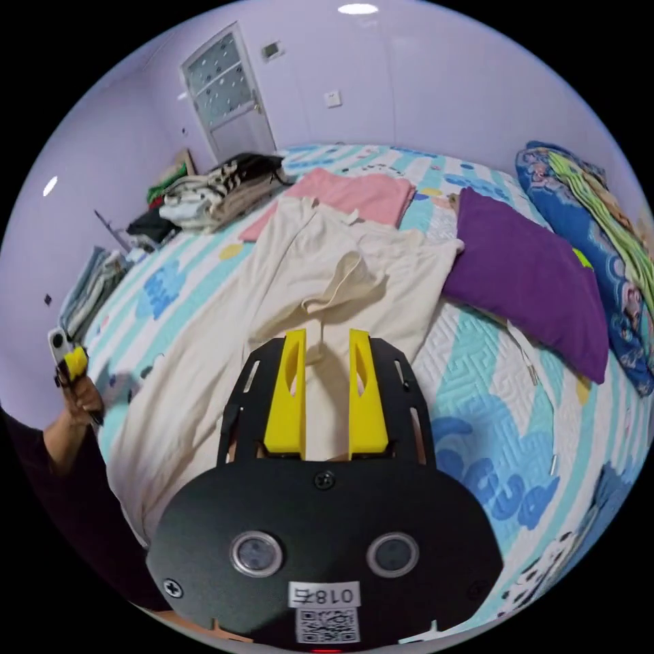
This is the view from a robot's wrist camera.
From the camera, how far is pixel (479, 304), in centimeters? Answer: 18.9 cm.
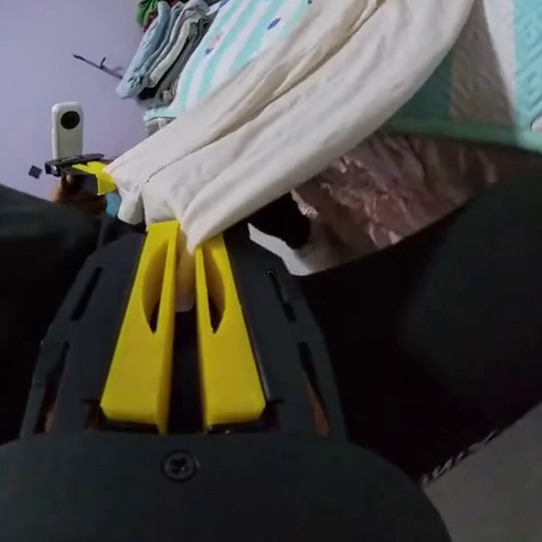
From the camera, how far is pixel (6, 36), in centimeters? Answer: 152.8 cm.
